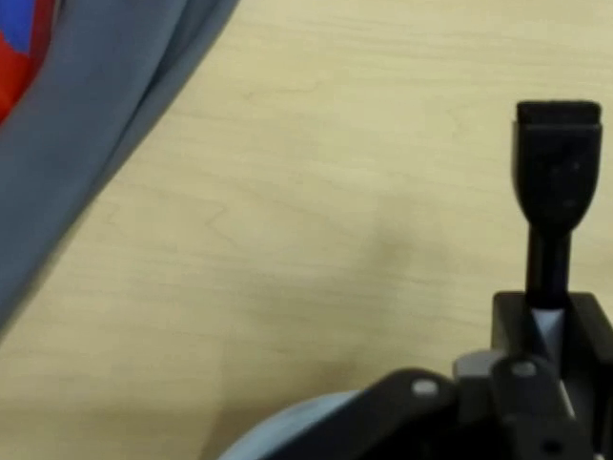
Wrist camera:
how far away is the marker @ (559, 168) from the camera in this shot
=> 148 mm
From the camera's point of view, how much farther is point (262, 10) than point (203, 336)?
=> 78 mm
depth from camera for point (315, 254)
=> 339 mm
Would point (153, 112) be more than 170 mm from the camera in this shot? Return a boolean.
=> True
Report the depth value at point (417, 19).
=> 401 mm
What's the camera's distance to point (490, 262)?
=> 338 mm
